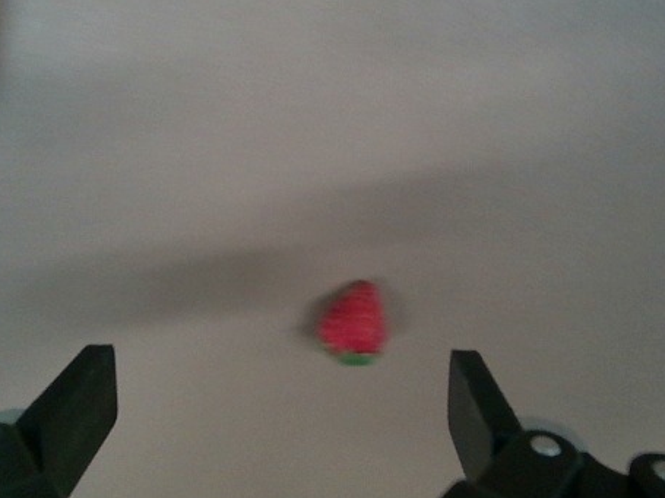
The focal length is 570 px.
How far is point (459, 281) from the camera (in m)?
0.275
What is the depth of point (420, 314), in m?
0.278
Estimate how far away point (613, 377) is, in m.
0.298
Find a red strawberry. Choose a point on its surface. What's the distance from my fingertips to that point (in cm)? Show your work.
Where the fingertips would meet: pixel (283, 381), depth ~ 16.4 cm
Red strawberry: pixel (351, 329), depth ~ 25.6 cm
Ahead = object depth - fingertip depth = 25.6 - 16.4 = 9.2 cm
Right of the fingertips ~ 2.5 cm
Down from the fingertips ~ 1.1 cm
Total distance = sqrt(ahead**2 + right**2 + down**2) = sqrt(9.2**2 + 2.5**2 + 1.1**2) = 9.6 cm
